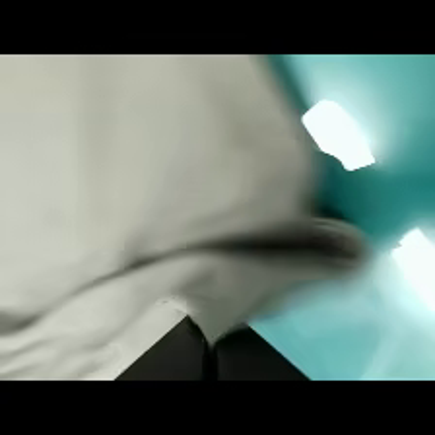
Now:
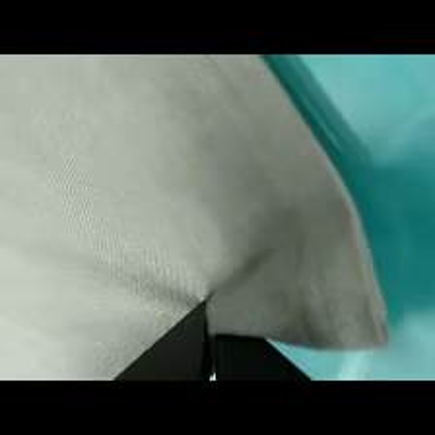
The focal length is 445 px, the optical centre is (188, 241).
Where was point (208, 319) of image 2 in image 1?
on the gripper
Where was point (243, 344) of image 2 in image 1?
on the gripper
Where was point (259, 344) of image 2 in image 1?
on the gripper
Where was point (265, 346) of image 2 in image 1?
on the gripper
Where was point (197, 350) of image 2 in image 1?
on the gripper
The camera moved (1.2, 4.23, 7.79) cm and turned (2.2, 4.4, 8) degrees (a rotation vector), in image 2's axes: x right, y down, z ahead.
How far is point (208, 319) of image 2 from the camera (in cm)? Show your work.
In image 1: it moves with the camera, so can't triangulate
Depth by eye ≈ 14.8 cm
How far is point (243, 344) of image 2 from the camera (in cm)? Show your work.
In image 1: it moves with the camera, so can't triangulate
Depth by eye ≈ 12.4 cm
